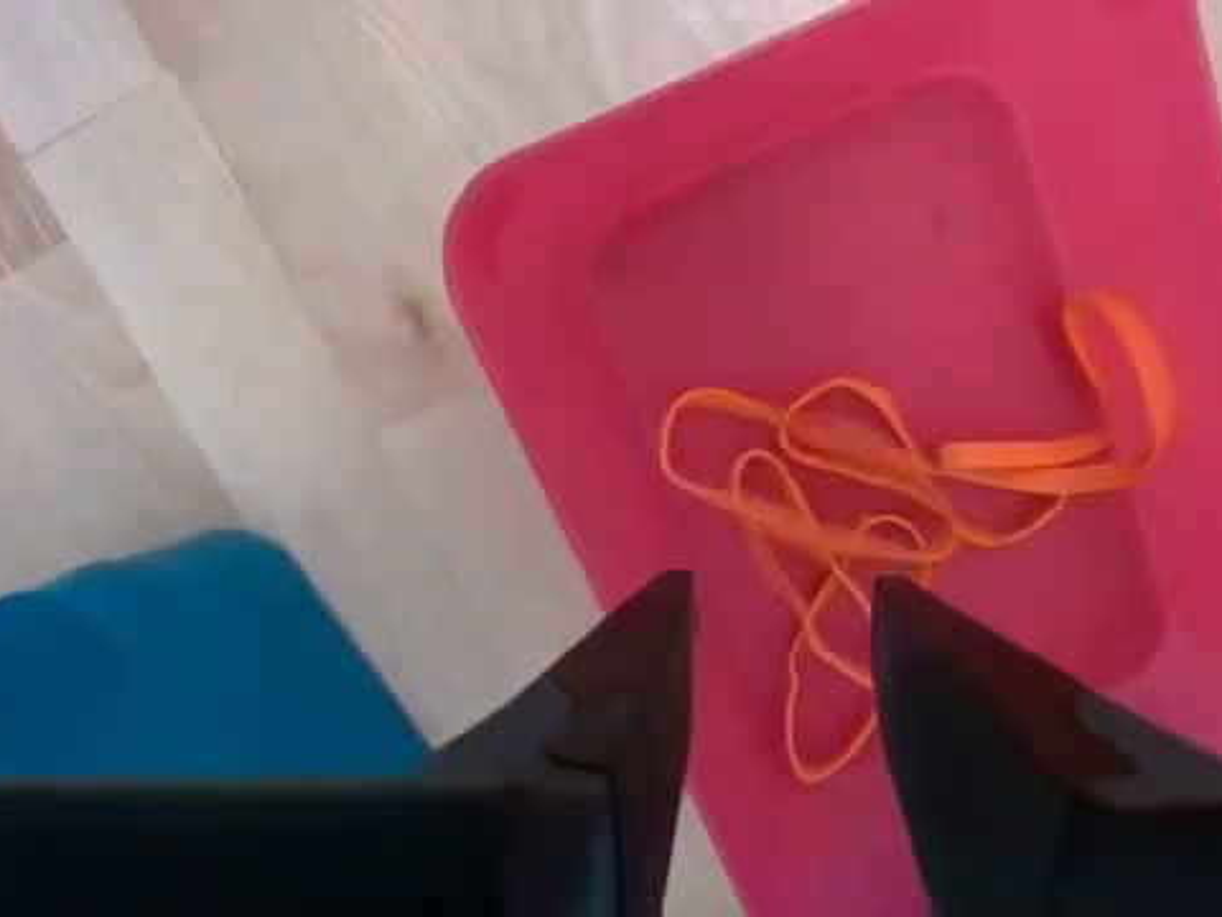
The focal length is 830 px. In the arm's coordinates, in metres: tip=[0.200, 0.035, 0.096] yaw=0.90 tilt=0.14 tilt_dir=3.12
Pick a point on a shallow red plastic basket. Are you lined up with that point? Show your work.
Shallow red plastic basket: at (841, 212)
Spot straight below the gripper: (787, 438)
Gap right in the picture ≈ 0.012 m
Gap up in the picture ≈ 0.054 m
Picture right, in the arm's axes = (cos(yaw), sin(yaw)) = (cos(0.90), sin(0.90)) = (0.622, 0.783)
Picture up, in the arm's axes = (-sin(yaw), cos(yaw)) = (-0.783, 0.622)
Move = gap right · picture right + gap up · picture up = 0.012 · (0.622, 0.783) + 0.054 · (-0.783, 0.622) = (-0.035, 0.043) m
New position = tip + move = (0.200, 0.035) + (-0.035, 0.043) = (0.165, 0.078) m
Length of the move = √((-0.035)² + 0.043²) = 0.055 m
Lined up (within 0.02 m)? 0.055 ≥ 0.02, so no
